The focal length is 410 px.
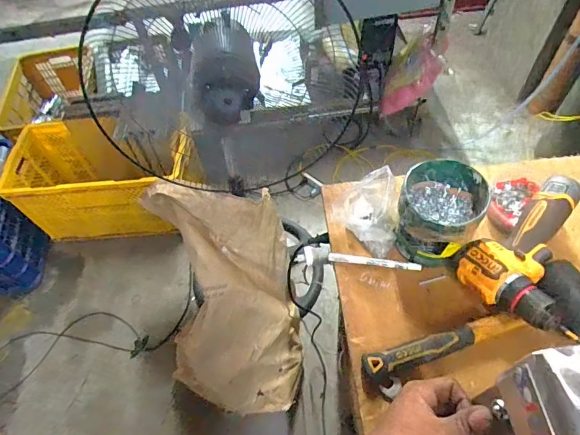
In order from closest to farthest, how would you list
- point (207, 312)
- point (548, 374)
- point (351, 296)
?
point (548, 374)
point (351, 296)
point (207, 312)

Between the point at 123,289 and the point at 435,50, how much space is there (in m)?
1.421

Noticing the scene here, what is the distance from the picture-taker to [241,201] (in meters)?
1.005

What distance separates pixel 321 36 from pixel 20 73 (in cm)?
131.8

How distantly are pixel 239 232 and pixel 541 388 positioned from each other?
2.738 ft

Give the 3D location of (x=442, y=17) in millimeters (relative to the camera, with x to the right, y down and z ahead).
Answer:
(508, -669, 1353)

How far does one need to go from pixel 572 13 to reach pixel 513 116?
0.420m

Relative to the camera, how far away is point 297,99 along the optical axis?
5.568 ft

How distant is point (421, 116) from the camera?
1.755 meters

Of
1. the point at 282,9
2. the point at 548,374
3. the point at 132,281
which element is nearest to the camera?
the point at 548,374

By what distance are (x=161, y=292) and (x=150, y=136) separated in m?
0.566

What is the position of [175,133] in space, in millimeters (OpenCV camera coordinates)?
(-399, -293, 1415)

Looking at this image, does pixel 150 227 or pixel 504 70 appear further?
pixel 504 70

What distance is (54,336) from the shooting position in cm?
141.1

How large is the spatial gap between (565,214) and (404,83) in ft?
3.855

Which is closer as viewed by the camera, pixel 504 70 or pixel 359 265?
pixel 359 265

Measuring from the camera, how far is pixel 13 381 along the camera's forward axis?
132.5 centimetres

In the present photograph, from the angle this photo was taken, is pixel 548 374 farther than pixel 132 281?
No

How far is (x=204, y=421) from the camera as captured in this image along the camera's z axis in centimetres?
126.9

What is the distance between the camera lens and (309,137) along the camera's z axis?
66.24 inches

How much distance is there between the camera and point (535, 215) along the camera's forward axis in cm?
56.5

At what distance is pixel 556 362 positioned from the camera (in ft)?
0.853

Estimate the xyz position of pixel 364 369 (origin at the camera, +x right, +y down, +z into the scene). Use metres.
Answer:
(0.099, 0.201, 0.537)
